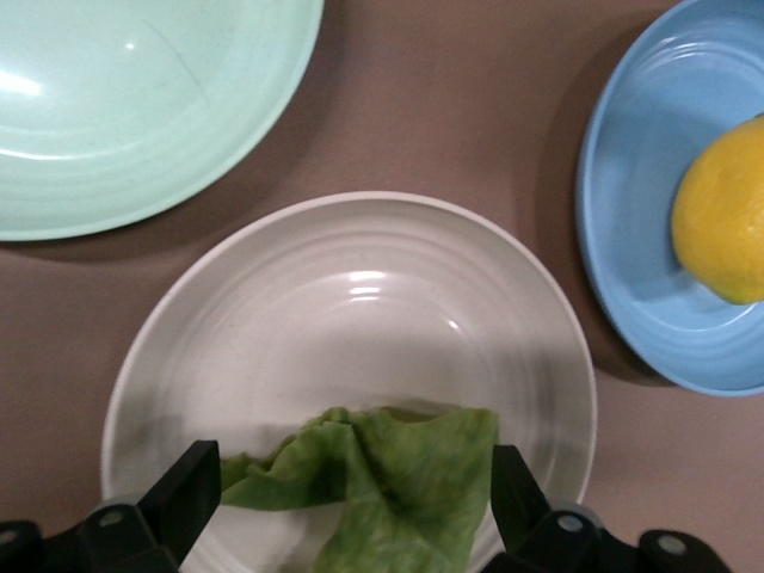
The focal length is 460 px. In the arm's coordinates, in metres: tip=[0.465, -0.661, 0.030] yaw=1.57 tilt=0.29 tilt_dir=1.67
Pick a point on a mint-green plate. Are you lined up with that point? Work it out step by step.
Mint-green plate: pixel (134, 100)
Going straight down, the gripper lands at: (346, 448)
Error right in the image ≈ -0.072 m
Error up in the image ≈ 0.131 m
Image right, in the arm's axes = (cos(yaw), sin(yaw)) = (cos(1.57), sin(1.57)) = (0.001, 1.000)
Image up, in the arm's axes = (-sin(yaw), cos(yaw)) = (-1.000, 0.001)
Move = error right · image right + error up · image up = -0.072 · (0.001, 1.000) + 0.131 · (-1.000, 0.001) = (-0.131, -0.072) m
New position = tip + move = (0.465, -0.661) + (-0.131, -0.072) = (0.334, -0.733) m
Distance to move = √((-0.131)² + (-0.072)²) = 0.149 m
Lined up (within 0.02 m)? 0.149 ≥ 0.02, so no
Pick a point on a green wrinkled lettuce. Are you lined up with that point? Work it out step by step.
Green wrinkled lettuce: pixel (412, 480)
Going straight down, the gripper lands at: (346, 448)
Error right in the image ≈ 0.024 m
Error up in the image ≈ -0.013 m
Image right, in the arm's axes = (cos(yaw), sin(yaw)) = (cos(1.57), sin(1.57)) = (0.001, 1.000)
Image up, in the arm's axes = (-sin(yaw), cos(yaw)) = (-1.000, 0.001)
Move = error right · image right + error up · image up = 0.024 · (0.001, 1.000) + (-0.013) · (-1.000, 0.001) = (0.013, 0.024) m
New position = tip + move = (0.465, -0.661) + (0.013, 0.024) = (0.478, -0.637) m
Distance to move = √(0.013² + 0.024²) = 0.027 m
Lined up (within 0.02 m)? 0.027 ≥ 0.02, so no
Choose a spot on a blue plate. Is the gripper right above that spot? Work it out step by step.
Blue plate: pixel (688, 80)
Going straight down, the gripper lands at: (346, 448)
Error right in the image ≈ 0.180 m
Error up in the image ≈ 0.161 m
Image right, in the arm's axes = (cos(yaw), sin(yaw)) = (cos(1.57), sin(1.57)) = (0.001, 1.000)
Image up, in the arm's axes = (-sin(yaw), cos(yaw)) = (-1.000, 0.001)
Move = error right · image right + error up · image up = 0.180 · (0.001, 1.000) + 0.161 · (-1.000, 0.001) = (-0.161, 0.180) m
New position = tip + move = (0.465, -0.661) + (-0.161, 0.180) = (0.304, -0.481) m
Distance to move = √((-0.161)² + 0.180²) = 0.241 m
Lined up (within 0.02 m)? 0.241 ≥ 0.02, so no
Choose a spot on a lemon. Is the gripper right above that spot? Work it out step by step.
Lemon: pixel (718, 215)
Going straight down, the gripper lands at: (346, 448)
Error right in the image ≈ 0.165 m
Error up in the image ≈ 0.090 m
Image right, in the arm's axes = (cos(yaw), sin(yaw)) = (cos(1.57), sin(1.57)) = (0.001, 1.000)
Image up, in the arm's axes = (-sin(yaw), cos(yaw)) = (-1.000, 0.001)
Move = error right · image right + error up · image up = 0.165 · (0.001, 1.000) + 0.090 · (-1.000, 0.001) = (-0.090, 0.165) m
New position = tip + move = (0.465, -0.661) + (-0.090, 0.165) = (0.375, -0.496) m
Distance to move = √((-0.090)² + 0.165²) = 0.188 m
Lined up (within 0.02 m)? 0.188 ≥ 0.02, so no
